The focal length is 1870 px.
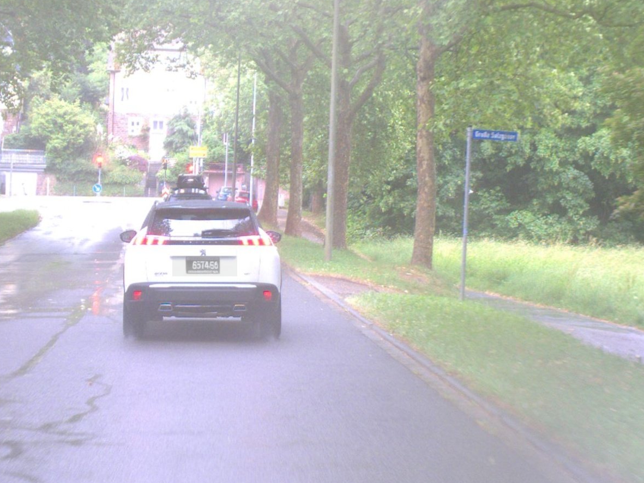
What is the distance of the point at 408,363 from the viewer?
57.4ft

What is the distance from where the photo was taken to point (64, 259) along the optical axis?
19.7 metres

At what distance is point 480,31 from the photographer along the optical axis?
40574mm

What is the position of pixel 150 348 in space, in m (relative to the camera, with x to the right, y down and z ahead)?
(-1.81, 1.12, 19.66)

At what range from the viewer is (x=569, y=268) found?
58.2 m

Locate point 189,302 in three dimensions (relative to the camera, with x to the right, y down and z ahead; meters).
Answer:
(-1.40, 0.64, 19.74)

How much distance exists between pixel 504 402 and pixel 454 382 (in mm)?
1762

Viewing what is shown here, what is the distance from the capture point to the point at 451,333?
20.1m

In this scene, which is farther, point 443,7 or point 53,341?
point 443,7

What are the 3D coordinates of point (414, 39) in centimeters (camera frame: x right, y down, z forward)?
(242, -526, 4907)

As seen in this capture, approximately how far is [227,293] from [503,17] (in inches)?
716

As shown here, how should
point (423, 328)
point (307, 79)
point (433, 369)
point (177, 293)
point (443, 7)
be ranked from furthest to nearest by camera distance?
point (307, 79) > point (443, 7) > point (423, 328) > point (177, 293) > point (433, 369)

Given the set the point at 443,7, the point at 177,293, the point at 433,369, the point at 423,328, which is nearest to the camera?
the point at 433,369

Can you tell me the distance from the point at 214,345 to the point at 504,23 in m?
19.5

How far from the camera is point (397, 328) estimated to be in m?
22.2

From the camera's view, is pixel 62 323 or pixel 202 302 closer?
pixel 202 302

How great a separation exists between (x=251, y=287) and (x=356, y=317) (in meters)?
5.09

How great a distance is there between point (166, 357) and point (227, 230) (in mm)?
2389

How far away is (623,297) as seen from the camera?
45.7 meters

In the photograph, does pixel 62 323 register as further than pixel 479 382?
Yes

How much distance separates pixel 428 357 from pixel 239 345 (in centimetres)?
226

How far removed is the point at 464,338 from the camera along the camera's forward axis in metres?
19.0

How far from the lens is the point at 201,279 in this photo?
777 inches
